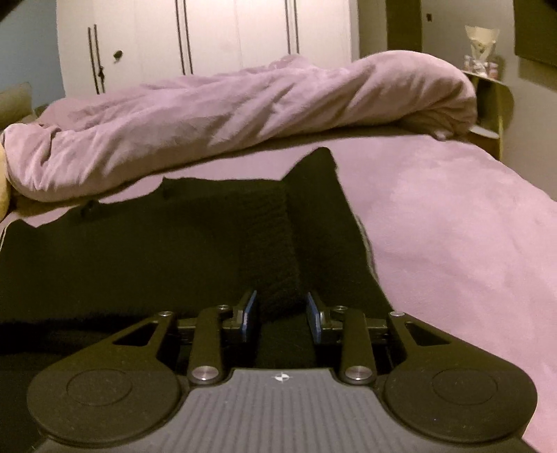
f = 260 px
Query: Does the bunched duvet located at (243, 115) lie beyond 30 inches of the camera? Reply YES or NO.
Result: NO.
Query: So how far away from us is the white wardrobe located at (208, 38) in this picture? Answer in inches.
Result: 57.2 inches.
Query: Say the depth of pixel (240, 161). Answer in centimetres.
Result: 39.3 centimetres.
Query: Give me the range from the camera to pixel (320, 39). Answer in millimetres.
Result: 1498 millimetres.
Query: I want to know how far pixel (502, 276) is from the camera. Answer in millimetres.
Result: 160 millimetres.
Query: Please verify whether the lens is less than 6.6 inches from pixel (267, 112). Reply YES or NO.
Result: NO.
